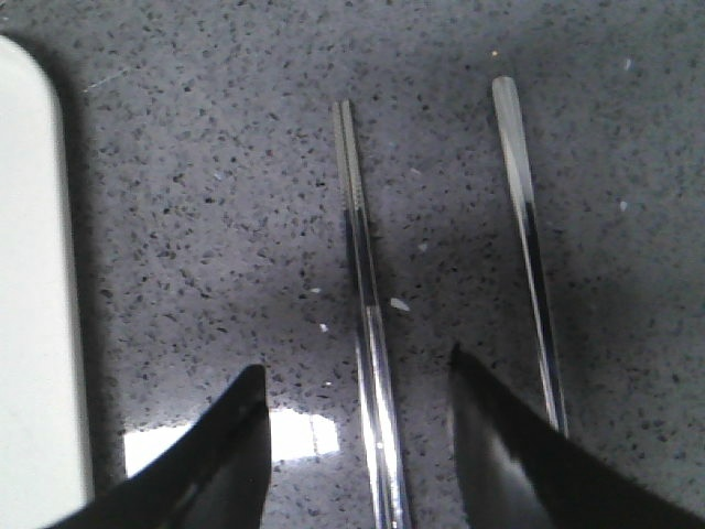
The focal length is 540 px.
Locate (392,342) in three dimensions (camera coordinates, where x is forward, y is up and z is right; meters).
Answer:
(0.194, -0.032, 0.016)

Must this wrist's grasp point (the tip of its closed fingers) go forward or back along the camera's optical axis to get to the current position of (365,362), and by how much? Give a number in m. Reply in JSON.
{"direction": "forward", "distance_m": 0.075}

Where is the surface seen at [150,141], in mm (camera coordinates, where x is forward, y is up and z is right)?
(199, 40, -73)

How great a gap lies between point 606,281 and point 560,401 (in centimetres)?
4.5

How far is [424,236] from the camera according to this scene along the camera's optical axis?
0.195 m

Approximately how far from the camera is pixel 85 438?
0.605 ft

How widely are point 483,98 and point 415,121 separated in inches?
1.01

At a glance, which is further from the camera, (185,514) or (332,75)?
(332,75)

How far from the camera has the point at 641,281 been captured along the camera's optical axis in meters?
0.193

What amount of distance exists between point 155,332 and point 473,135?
0.442 feet

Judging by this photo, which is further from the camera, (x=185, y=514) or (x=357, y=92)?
(x=357, y=92)

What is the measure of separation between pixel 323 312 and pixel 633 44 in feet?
0.485

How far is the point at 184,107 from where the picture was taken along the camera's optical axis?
20.0cm

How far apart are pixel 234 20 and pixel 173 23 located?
0.022 m

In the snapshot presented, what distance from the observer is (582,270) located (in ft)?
0.635

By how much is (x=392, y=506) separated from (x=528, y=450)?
128 mm

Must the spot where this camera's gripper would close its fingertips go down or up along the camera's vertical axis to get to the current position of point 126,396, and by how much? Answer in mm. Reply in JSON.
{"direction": "down", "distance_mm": 19}

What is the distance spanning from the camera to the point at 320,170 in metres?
0.198

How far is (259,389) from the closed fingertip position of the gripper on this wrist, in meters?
0.025

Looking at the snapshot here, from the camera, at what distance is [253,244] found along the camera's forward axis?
0.645ft

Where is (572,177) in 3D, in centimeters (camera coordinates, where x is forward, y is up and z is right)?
(19.6, 2.6, 8.0)

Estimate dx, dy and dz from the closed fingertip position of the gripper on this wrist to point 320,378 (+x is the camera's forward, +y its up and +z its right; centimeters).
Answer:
(7.7, -1.3, -1.3)

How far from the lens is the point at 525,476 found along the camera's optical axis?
7.1cm

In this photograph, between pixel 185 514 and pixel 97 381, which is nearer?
pixel 185 514

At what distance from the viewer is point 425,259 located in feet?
0.640
